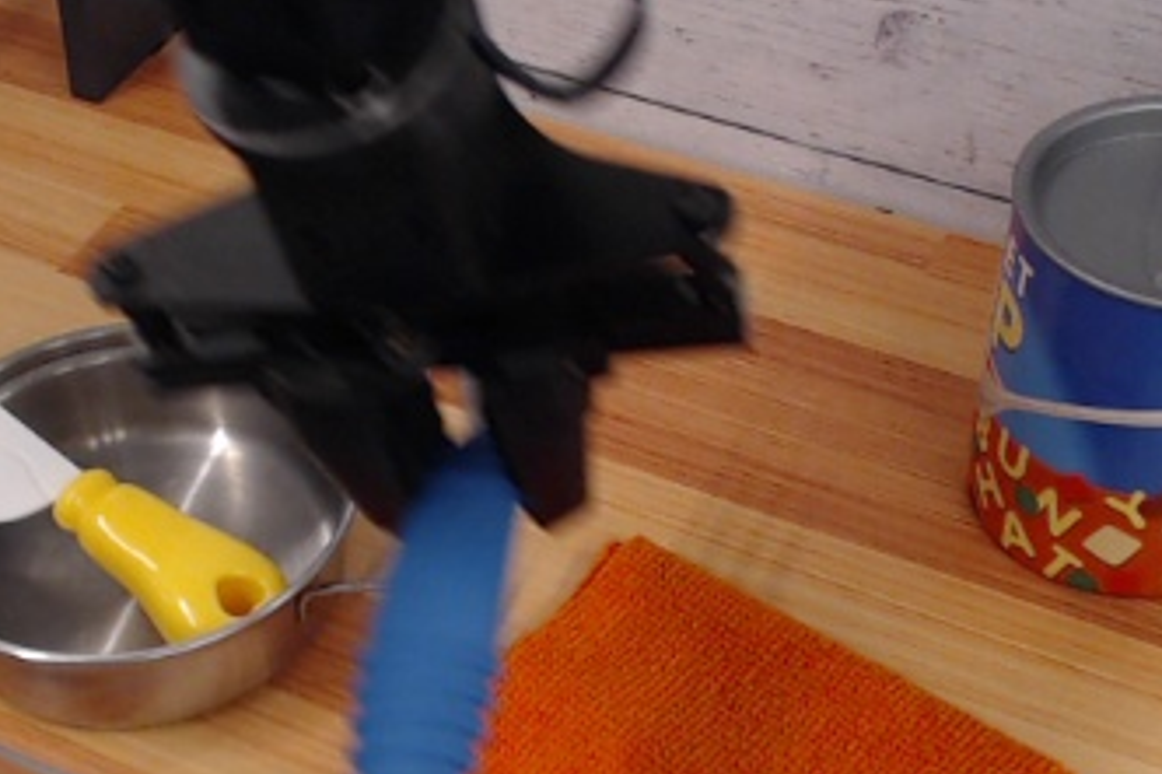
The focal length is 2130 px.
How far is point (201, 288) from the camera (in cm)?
33.1
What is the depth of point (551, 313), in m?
0.331
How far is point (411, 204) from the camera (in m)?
0.304
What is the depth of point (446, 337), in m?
0.340
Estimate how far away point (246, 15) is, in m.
0.276
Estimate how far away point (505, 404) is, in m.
0.338
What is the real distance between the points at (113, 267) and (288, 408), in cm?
3.5
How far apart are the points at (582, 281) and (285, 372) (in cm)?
4.9
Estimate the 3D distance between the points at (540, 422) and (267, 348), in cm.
4.5
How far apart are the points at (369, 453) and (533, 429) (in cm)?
2.9
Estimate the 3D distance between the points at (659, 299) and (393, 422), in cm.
5.5
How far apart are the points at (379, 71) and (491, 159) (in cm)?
5.2
